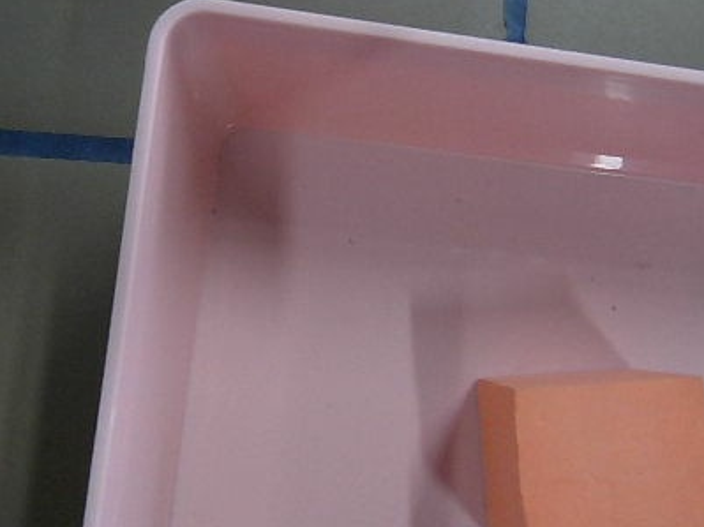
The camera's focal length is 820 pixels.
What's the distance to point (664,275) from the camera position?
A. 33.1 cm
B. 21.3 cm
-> A. 33.1 cm
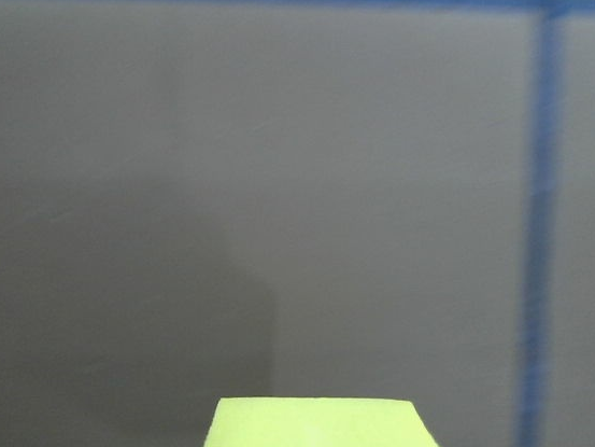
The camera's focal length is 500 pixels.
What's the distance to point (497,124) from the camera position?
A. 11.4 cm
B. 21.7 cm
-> B. 21.7 cm
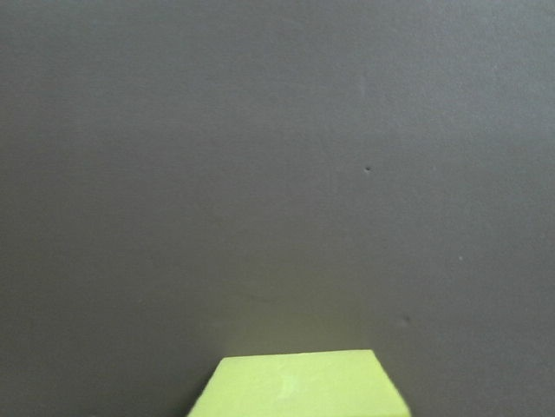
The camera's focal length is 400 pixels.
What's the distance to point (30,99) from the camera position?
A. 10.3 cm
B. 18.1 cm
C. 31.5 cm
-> B. 18.1 cm
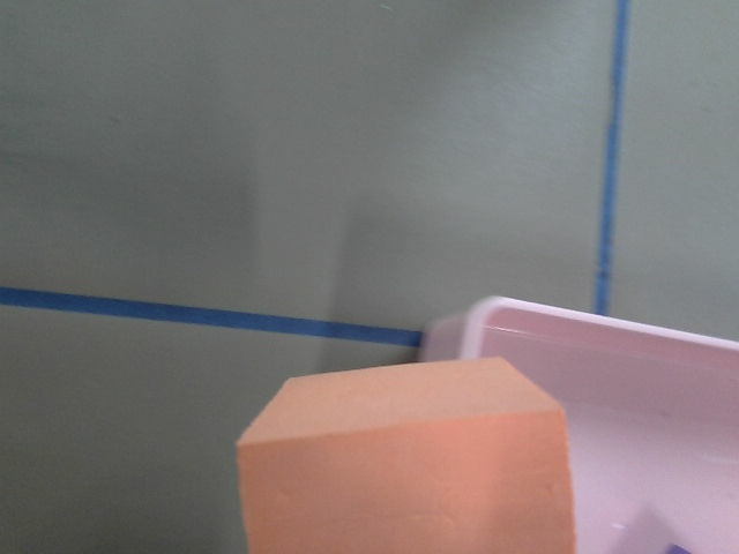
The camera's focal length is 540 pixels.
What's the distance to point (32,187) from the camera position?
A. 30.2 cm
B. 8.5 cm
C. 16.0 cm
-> A. 30.2 cm
